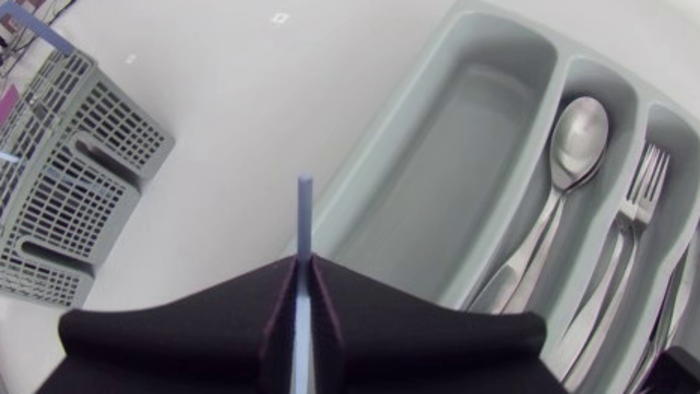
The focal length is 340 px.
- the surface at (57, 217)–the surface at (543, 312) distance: 349 mm
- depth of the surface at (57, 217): 198 mm
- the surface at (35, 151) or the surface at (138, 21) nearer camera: the surface at (35, 151)
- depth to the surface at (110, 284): 249 mm
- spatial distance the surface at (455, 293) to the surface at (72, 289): 313 mm
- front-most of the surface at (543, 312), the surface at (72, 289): the surface at (543, 312)
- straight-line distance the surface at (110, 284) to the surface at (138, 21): 422 mm
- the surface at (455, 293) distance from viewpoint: 153 mm
